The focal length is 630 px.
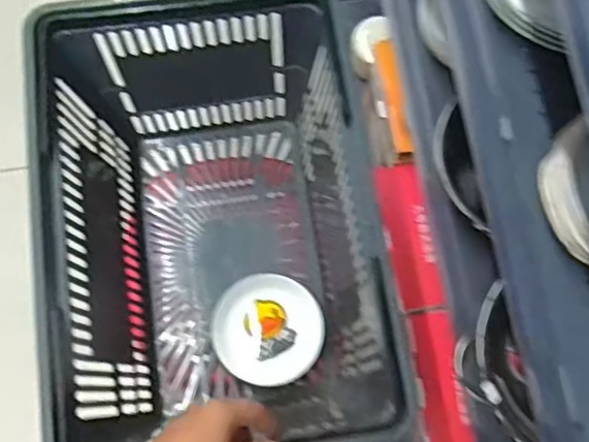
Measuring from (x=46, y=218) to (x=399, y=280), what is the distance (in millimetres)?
566

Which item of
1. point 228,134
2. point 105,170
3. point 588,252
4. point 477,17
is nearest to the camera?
point 588,252

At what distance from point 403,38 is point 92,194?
48.8 cm

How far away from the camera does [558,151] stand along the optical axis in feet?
1.884

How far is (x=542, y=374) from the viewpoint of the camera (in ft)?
1.985

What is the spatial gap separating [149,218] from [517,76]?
1.628 ft

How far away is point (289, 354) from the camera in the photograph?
0.749m

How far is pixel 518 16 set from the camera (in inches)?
25.19

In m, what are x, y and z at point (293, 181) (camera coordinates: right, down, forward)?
(-0.001, -0.054, 0.864)

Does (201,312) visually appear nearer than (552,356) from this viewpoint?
No

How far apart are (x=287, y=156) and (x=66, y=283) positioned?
1.206 feet

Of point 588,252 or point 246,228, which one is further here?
point 246,228

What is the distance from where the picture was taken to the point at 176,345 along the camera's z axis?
2.643 ft

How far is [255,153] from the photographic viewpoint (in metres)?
0.873

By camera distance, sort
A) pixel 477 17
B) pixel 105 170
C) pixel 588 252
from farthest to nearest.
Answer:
pixel 105 170 → pixel 477 17 → pixel 588 252

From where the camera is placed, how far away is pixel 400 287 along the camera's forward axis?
99.2cm

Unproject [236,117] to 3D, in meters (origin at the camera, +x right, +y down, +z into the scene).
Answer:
(-0.077, -0.139, 0.852)

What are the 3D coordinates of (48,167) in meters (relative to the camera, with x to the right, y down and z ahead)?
(-0.237, -0.051, 0.621)

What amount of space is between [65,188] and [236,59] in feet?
1.358

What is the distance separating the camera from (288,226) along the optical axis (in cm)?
81.9

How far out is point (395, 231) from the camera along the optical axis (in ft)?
3.277

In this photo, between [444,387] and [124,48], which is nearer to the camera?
[124,48]

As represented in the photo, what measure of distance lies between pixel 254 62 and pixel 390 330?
54.2cm
